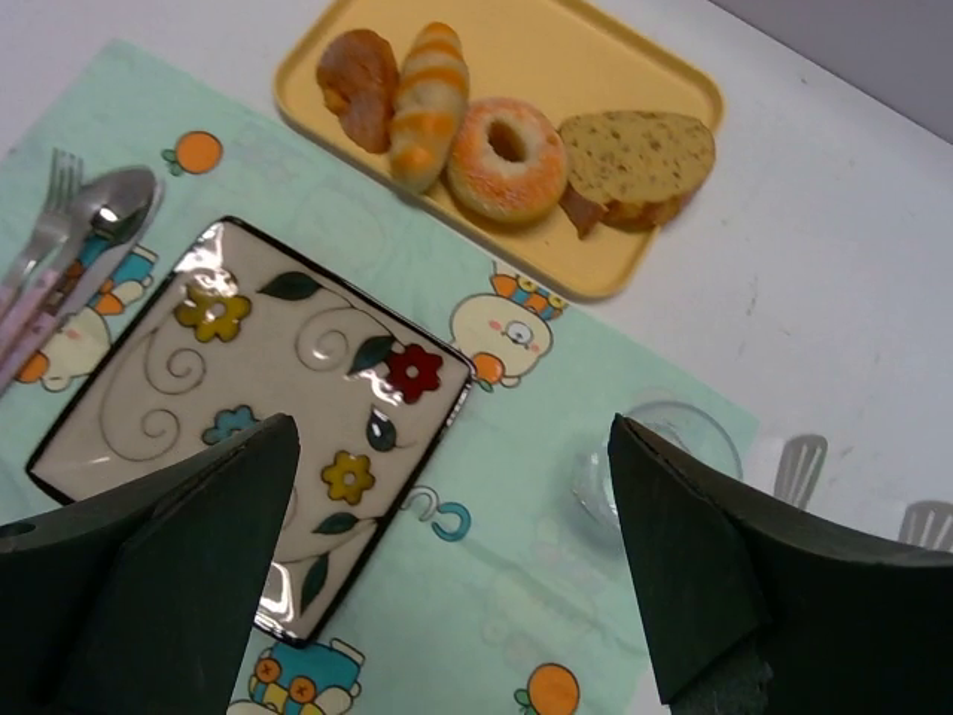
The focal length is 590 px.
claw tip to the plate at (x=253, y=401) distance ... 27.5 centimeters
